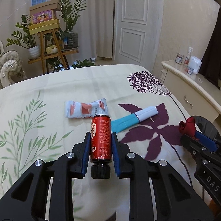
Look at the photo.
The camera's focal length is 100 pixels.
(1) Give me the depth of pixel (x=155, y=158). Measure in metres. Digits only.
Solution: 0.133
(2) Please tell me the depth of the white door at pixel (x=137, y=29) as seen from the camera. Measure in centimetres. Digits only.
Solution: 121.5
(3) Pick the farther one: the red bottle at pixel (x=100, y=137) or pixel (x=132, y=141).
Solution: pixel (x=132, y=141)
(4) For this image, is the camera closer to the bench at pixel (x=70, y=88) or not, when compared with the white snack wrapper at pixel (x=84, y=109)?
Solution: nope
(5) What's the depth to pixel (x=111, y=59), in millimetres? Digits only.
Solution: 1983
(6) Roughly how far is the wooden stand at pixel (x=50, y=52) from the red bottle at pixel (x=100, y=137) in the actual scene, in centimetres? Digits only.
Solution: 112.5
